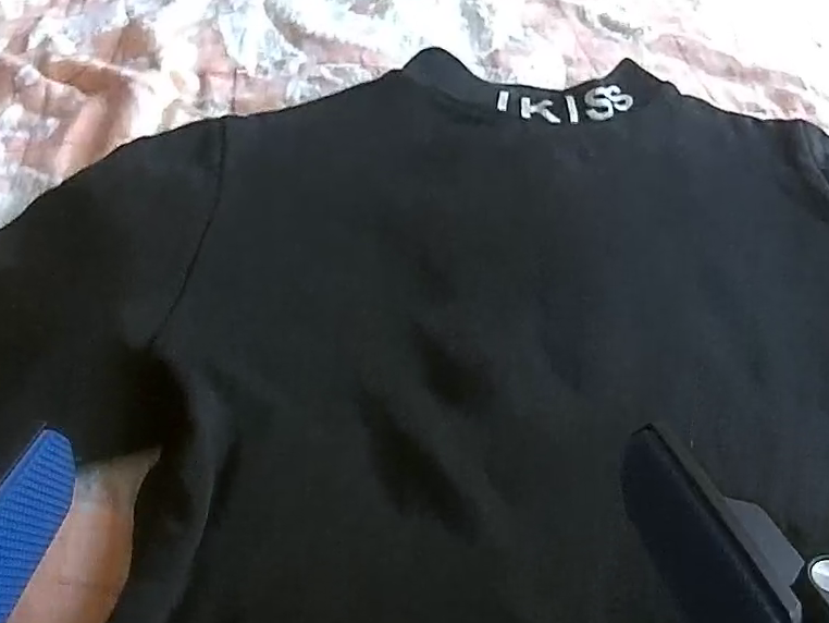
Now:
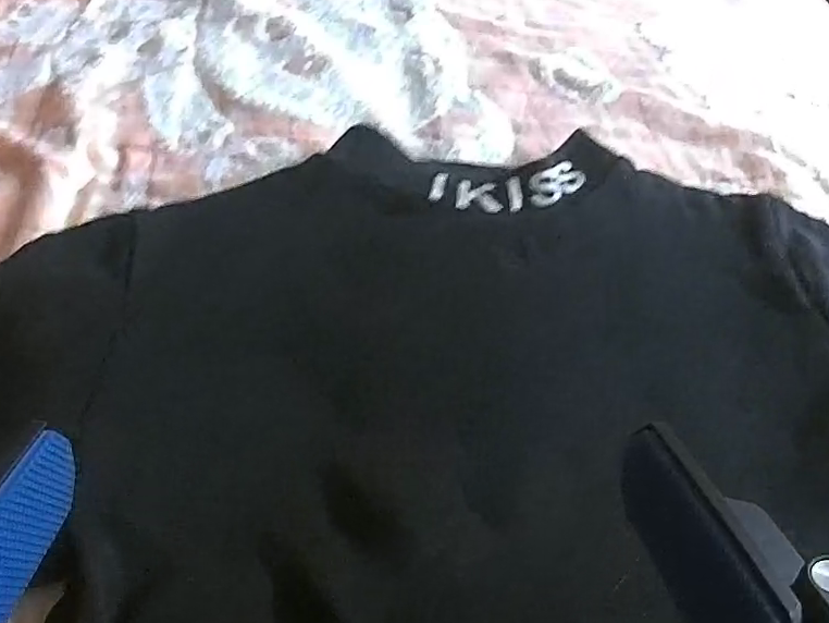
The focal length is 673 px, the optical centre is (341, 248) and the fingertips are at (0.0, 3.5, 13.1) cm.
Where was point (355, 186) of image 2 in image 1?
[427, 98]
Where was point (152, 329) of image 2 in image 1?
[246, 215]
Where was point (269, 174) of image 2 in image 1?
[346, 89]
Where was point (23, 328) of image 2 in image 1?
[115, 220]
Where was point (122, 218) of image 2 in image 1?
[212, 123]
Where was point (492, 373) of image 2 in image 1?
[562, 254]
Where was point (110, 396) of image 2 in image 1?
[207, 272]
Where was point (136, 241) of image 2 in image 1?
[227, 142]
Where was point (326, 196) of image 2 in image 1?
[402, 106]
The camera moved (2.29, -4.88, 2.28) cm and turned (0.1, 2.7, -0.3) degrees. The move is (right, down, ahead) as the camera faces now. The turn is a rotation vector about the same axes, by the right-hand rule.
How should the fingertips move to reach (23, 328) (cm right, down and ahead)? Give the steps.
In image 1: (115, 220)
Lens distortion: too large to triangulate
Depth by eye ≈ 26.0 cm
Right of the camera ≈ -13.4 cm
Down from the camera ≈ 3.4 cm
From the fingertips = (right, down, depth) - fingertips = (-13.4, 3.4, 26.0) - (0.0, 3.5, 13.1) = (-13.4, -0.1, 12.9) cm
Would the fingertips close on that exact spot? no
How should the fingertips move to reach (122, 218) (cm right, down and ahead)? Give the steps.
In image 1: (212, 123)
Lens distortion: small
Without the rotation = (212, 123) rotated by (-0.1, -2.7, 0.3) degrees = (180, 122)
Shift in y = 122 - 218 = -96 px
Pixels from centre = 122 - 248 = -126 px
Depth = (focal length × move down - pixels from centre × move ahead) / shift = (673 × (-4.88) - (-126) × 2.28) / (-96) = (-3284.24 - (-287.28)) / (-96) = -2996.96 / (-96) = 31.2 cm
Right of the camera ≈ -10.5 cm
Down from the camera ≈ -1.5 cm
From the fingertips = (right, down, depth) - fingertips = (-10.5, -1.5, 31.2) - (0.0, 3.5, 13.1) = (-10.5, -5.0, 18.1) cm
Would the fingertips close on that exact spot? no
